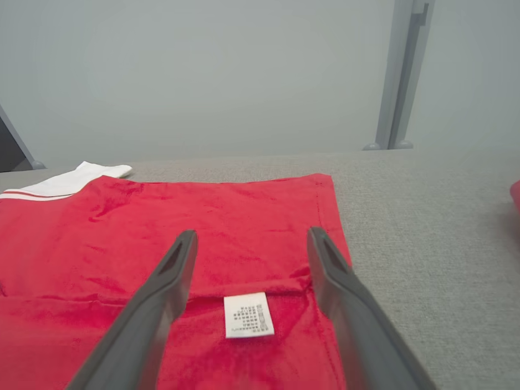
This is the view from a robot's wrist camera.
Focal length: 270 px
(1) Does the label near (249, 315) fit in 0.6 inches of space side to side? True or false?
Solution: False.
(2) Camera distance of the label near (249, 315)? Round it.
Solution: About 6 inches.
